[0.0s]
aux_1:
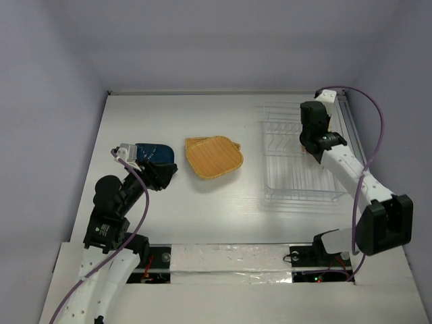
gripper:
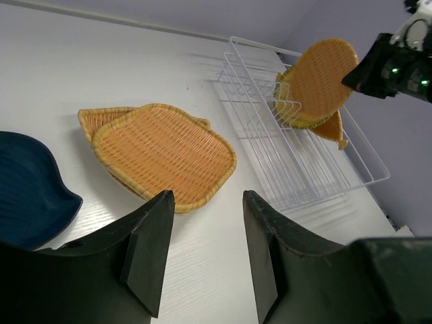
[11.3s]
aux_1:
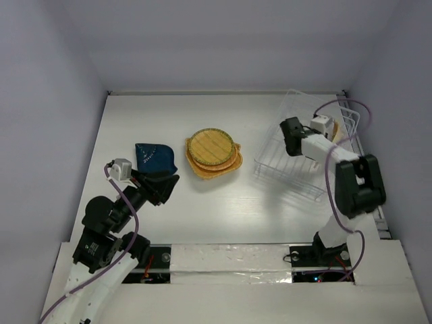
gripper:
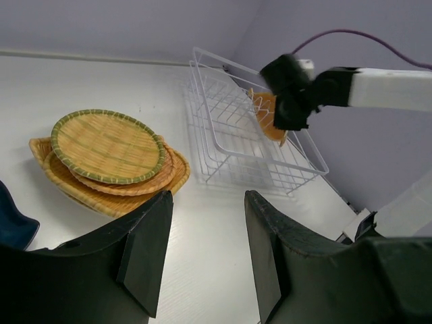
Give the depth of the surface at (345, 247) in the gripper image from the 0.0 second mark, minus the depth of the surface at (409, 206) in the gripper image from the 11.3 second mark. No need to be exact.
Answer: -16 in
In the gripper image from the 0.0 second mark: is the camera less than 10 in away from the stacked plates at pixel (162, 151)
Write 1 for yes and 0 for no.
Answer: 0
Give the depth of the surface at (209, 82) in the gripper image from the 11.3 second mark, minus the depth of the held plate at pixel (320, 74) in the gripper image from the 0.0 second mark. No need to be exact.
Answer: 11 in
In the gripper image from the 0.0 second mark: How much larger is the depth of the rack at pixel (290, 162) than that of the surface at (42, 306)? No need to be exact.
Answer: approx. 24 in
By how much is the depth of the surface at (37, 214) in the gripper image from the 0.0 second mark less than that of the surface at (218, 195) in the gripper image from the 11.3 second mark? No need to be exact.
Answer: 10 in
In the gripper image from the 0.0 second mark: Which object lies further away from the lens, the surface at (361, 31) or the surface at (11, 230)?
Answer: the surface at (361, 31)
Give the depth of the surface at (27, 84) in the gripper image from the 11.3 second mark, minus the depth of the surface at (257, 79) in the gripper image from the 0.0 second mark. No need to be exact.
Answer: -10 in
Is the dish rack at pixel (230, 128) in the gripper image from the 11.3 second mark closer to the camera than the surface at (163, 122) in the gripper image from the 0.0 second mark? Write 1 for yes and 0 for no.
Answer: 0
